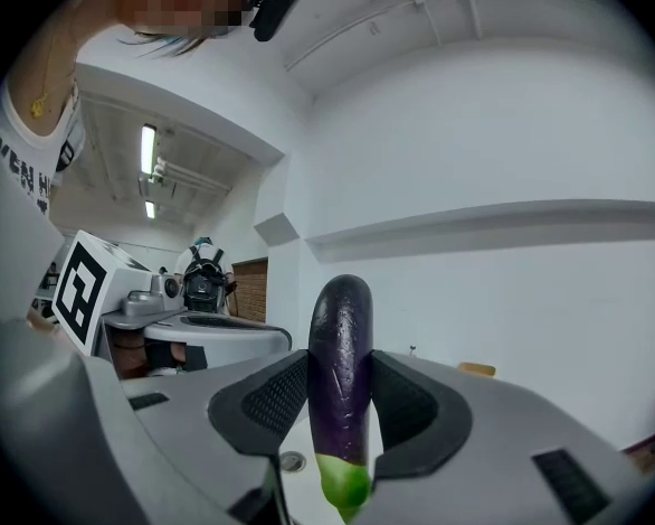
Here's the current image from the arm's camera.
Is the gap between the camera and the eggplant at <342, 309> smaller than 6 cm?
nope

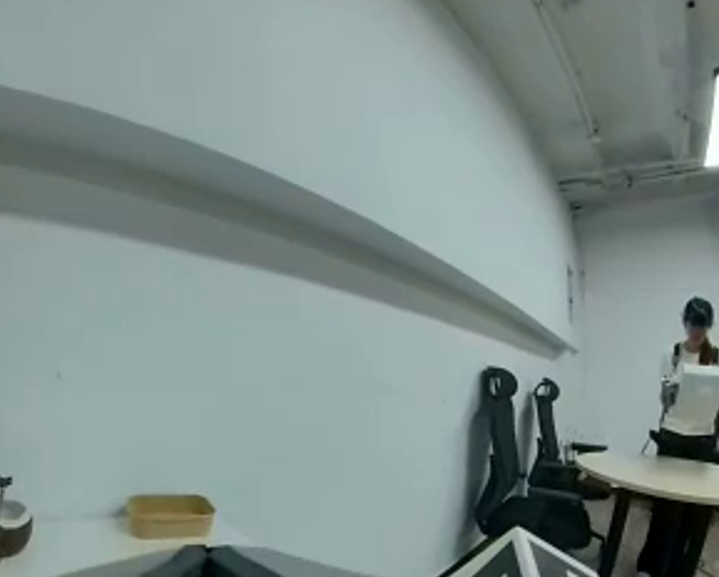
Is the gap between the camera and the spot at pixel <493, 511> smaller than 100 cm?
nope

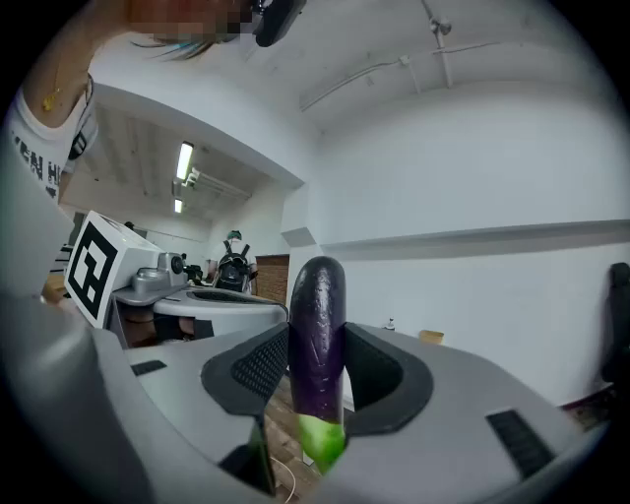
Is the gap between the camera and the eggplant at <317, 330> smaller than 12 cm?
yep

